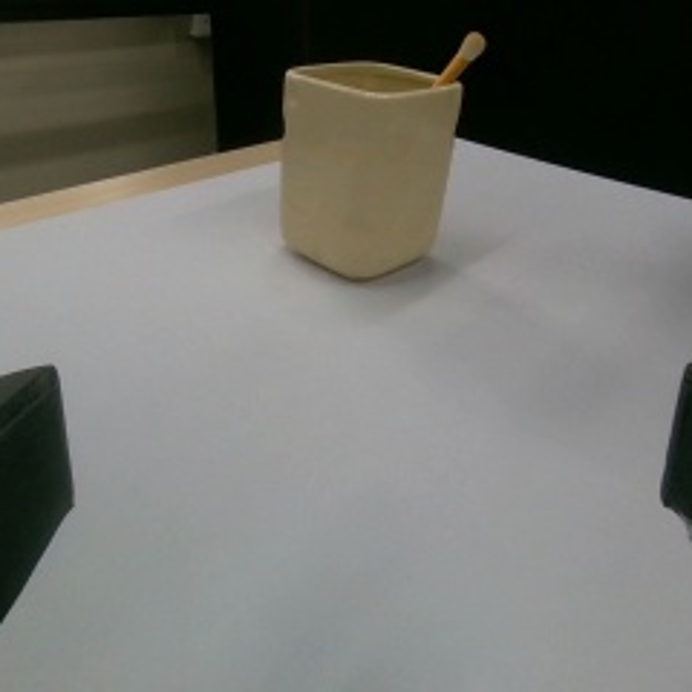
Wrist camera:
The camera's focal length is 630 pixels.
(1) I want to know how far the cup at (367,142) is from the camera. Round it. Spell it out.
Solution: Thirty-three centimetres.
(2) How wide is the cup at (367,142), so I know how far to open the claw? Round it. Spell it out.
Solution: Ten centimetres.
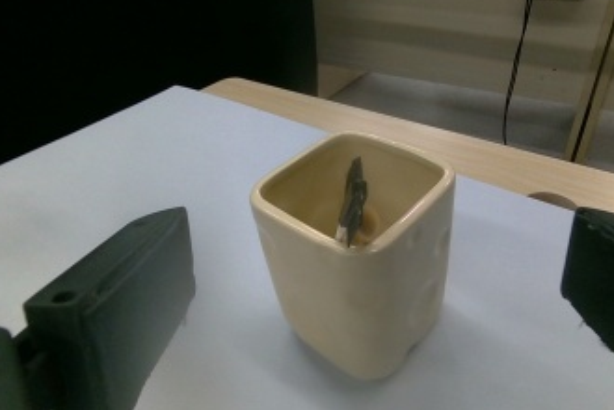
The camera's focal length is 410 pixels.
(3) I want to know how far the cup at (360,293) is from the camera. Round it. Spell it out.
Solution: Eighteen centimetres.
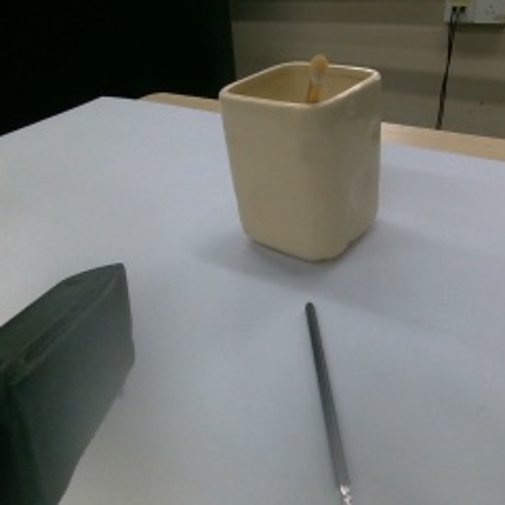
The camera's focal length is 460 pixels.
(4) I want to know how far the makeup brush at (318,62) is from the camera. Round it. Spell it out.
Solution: Twenty-three centimetres.
